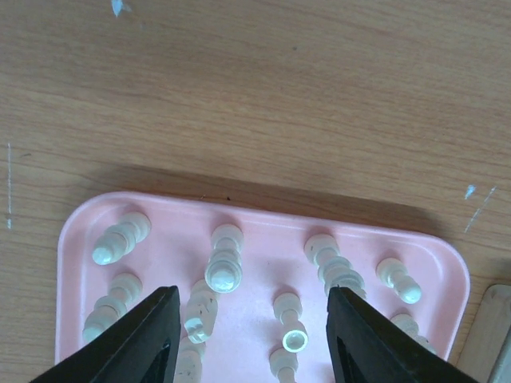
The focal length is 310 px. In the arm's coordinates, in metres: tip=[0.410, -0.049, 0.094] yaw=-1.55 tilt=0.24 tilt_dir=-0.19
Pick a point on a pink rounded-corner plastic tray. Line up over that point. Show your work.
Pink rounded-corner plastic tray: at (171, 257)
Going straight down, the gripper lands at: (247, 229)
Error right in the picture ≈ -0.041 m
Error up in the picture ≈ -0.016 m
Picture right, in the arm's axes = (cos(yaw), sin(yaw)) = (cos(-1.55), sin(-1.55)) = (0.021, -1.000)
Picture up, in the arm's axes = (-sin(yaw), cos(yaw)) = (1.000, 0.021)
Move = error right × picture right + error up × picture up = -0.041 × (0.021, -1.000) + (-0.016) × (1.000, 0.021) = (-0.017, 0.041) m
Target = tip + move = (0.410, -0.049) + (-0.017, 0.041) = (0.393, -0.008) m
Distance to move = √((-0.017)² + 0.041²) = 0.044 m
Lined up already (within 0.02 m)? 0.044 ≥ 0.02, so no
